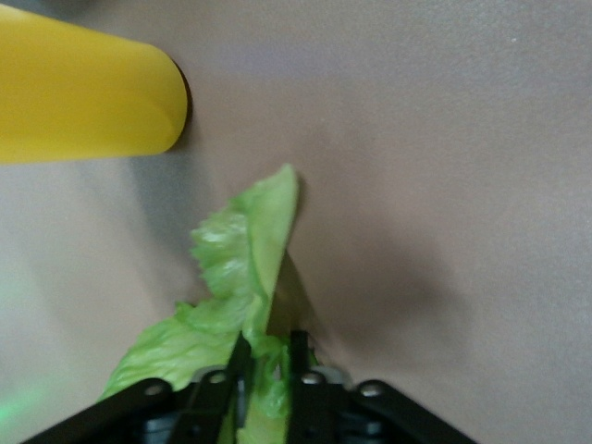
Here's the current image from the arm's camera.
In this picture, how far from the camera is the lettuce leaf @ (243, 268)?
15.4 centimetres
What's the distance to the point at (473, 67) from the camera position?
10.4 centimetres
How much further from the lens than the point at (250, 370) is the point at (205, 302)?
3.2 centimetres
how far apart the point at (205, 302) and the lettuce leaf @ (243, 268)
2.9 centimetres
